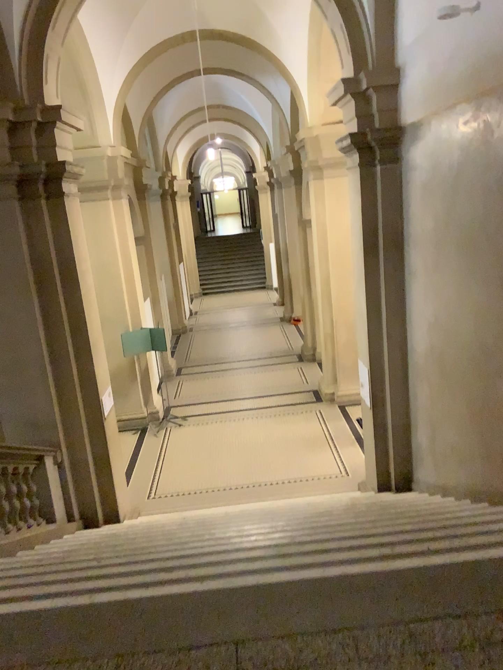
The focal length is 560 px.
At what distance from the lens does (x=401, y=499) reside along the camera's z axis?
4219mm

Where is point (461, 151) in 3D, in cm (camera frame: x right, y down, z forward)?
(144, -120, 381)

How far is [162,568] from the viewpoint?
281 cm

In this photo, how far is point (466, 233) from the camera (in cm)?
390

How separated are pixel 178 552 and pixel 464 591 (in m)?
1.60

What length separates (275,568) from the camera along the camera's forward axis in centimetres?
248

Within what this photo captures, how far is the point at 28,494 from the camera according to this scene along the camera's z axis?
4750mm

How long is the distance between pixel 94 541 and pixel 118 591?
129 cm

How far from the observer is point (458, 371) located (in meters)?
4.30

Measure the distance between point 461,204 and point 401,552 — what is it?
250cm

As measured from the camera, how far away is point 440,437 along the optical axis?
4684 mm

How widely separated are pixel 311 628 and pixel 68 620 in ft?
3.07

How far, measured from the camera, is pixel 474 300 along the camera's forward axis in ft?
12.9

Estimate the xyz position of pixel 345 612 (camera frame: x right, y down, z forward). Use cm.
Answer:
(35, 104, 204)

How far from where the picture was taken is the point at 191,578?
2521 millimetres

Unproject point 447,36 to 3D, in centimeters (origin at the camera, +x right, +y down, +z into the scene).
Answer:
(135, -199, 381)
